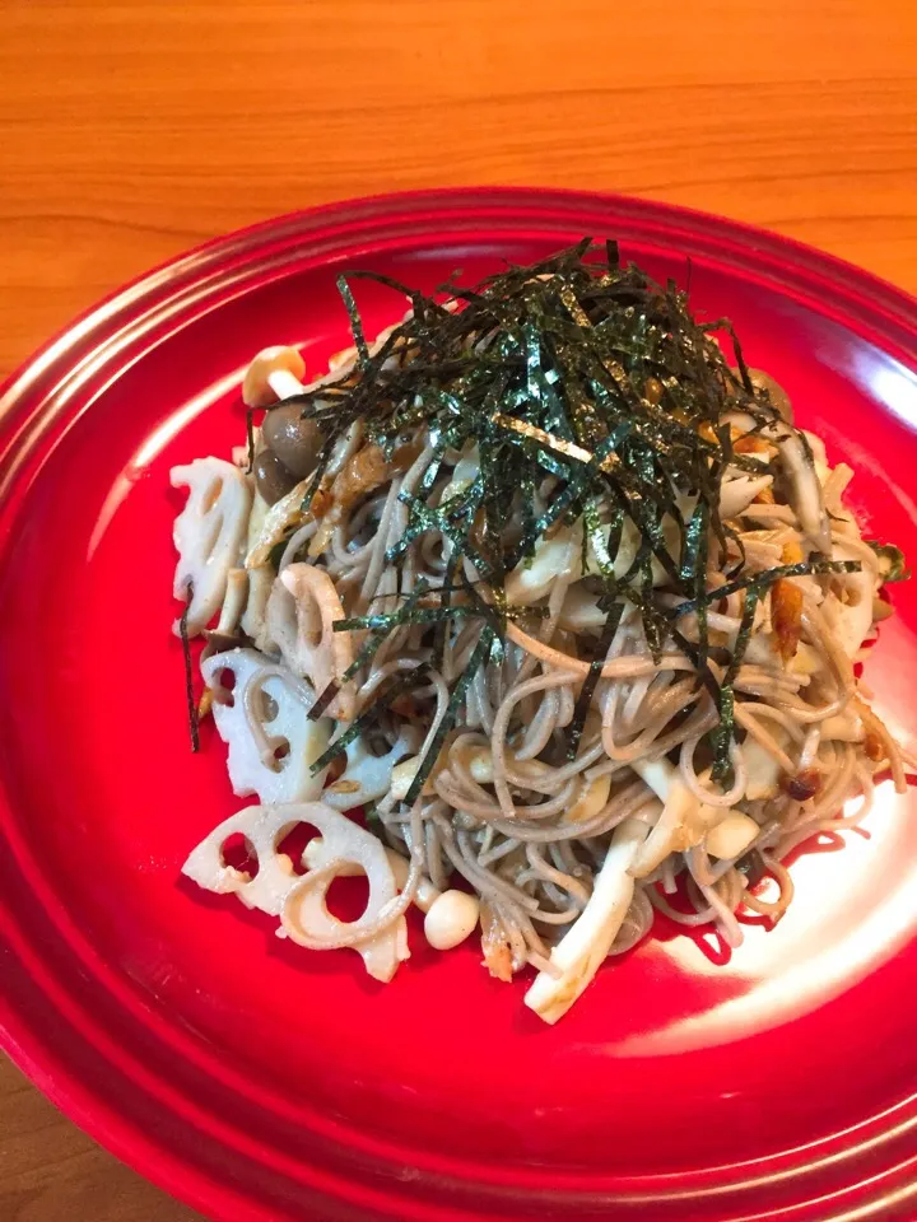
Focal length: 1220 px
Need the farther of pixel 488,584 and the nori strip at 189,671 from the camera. The more distant is the nori strip at 189,671.
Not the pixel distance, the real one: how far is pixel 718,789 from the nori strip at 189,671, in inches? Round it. Just about 5in.
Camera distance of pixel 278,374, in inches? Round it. The depth is 13in.
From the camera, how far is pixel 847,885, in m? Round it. Somewhere near 0.27m.
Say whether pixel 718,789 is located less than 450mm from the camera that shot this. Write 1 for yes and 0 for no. 1
